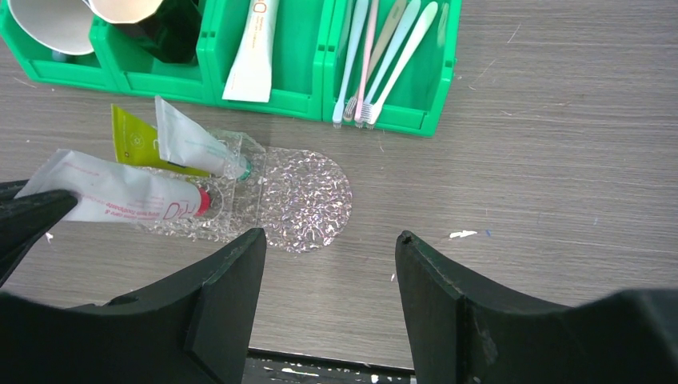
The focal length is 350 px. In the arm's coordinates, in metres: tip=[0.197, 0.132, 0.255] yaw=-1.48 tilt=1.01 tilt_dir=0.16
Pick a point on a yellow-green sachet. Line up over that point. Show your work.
Yellow-green sachet: at (132, 140)
Where the gripper would land: (356, 241)
Error right in the image ~ -0.174 m
Error up in the image ~ 0.081 m
Image right, in the arm's axes = (cos(yaw), sin(yaw)) = (cos(-1.48), sin(-1.48)) = (0.091, -0.996)
Image up, in the arm's axes = (-sin(yaw), cos(yaw)) = (0.996, 0.091)
Move = error right * image right + error up * image up = -0.174 * (0.091, -0.996) + 0.081 * (0.996, 0.091) = (0.065, 0.181) m
New position = tip + move = (0.197, 0.132) + (0.065, 0.181) = (0.262, 0.313) m
Distance to move = sqrt(0.065**2 + 0.181**2) = 0.192 m
Lined up to begin with (within 0.02 m)? 0.192 >= 0.02, so no
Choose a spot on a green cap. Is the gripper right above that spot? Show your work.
Green cap: at (247, 171)
Where the gripper would land: (356, 241)
Error right in the image ~ -0.119 m
Error up in the image ~ 0.078 m
Image right, in the arm's axes = (cos(yaw), sin(yaw)) = (cos(-1.48), sin(-1.48)) = (0.091, -0.996)
Image up, in the arm's axes = (-sin(yaw), cos(yaw)) = (0.996, 0.091)
Move = error right * image right + error up * image up = -0.119 * (0.091, -0.996) + 0.078 * (0.996, 0.091) = (0.067, 0.126) m
New position = tip + move = (0.197, 0.132) + (0.067, 0.126) = (0.264, 0.258) m
Distance to move = sqrt(0.067**2 + 0.126**2) = 0.143 m
Lined up (within 0.02 m)? 0.143 >= 0.02, so no
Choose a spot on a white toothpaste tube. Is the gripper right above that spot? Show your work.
White toothpaste tube: at (121, 196)
Where the gripper would land: (356, 241)
Error right in the image ~ -0.132 m
Error up in the image ~ 0.026 m
Image right, in the arm's axes = (cos(yaw), sin(yaw)) = (cos(-1.48), sin(-1.48)) = (0.091, -0.996)
Image up, in the arm's axes = (-sin(yaw), cos(yaw)) = (0.996, 0.091)
Move = error right * image right + error up * image up = -0.132 * (0.091, -0.996) + 0.026 * (0.996, 0.091) = (0.014, 0.134) m
New position = tip + move = (0.197, 0.132) + (0.014, 0.134) = (0.211, 0.266) m
Distance to move = sqrt(0.014**2 + 0.134**2) = 0.135 m
Lined up (within 0.02 m)? 0.135 >= 0.02, so no
